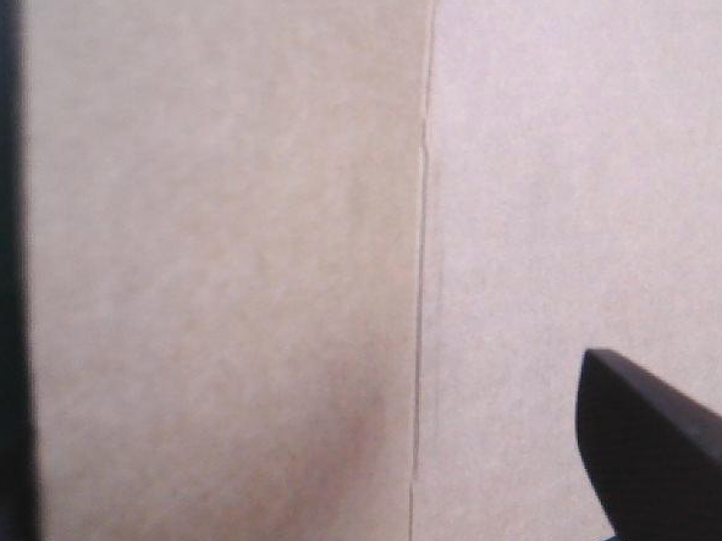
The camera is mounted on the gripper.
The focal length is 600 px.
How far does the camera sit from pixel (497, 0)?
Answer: 0.151 m
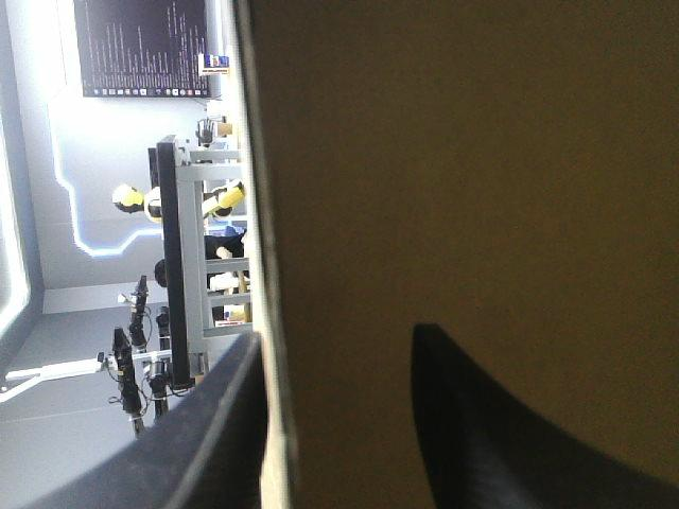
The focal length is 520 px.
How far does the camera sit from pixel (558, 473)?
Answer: 0.064 m
